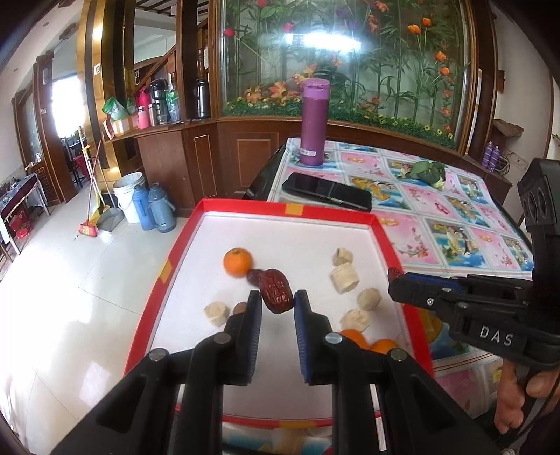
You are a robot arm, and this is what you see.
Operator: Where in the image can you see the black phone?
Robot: (327, 191)
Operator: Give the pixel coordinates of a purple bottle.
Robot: (315, 123)
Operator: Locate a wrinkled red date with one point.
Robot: (278, 291)
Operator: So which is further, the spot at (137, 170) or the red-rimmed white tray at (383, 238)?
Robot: The spot at (137, 170).
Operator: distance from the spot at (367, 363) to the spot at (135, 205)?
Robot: 172.4 centimeters.
